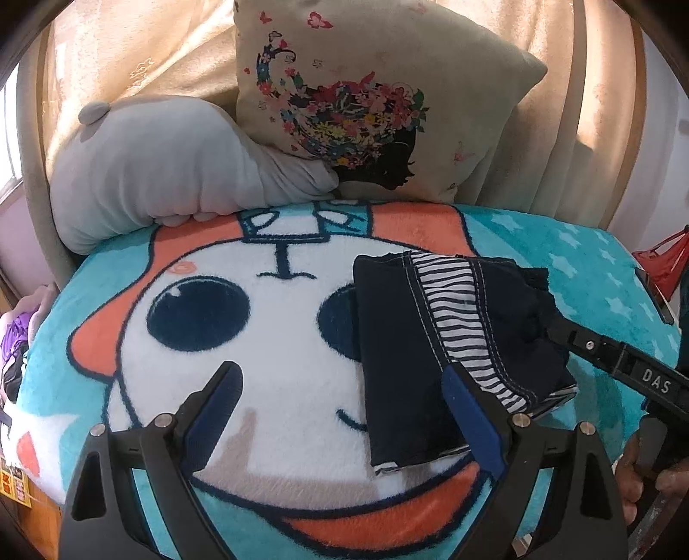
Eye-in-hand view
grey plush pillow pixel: column 164, row 168
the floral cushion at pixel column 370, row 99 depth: 21.6 cm
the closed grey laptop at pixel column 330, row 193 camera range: can't see any closed grey laptop
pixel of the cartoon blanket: column 267, row 328
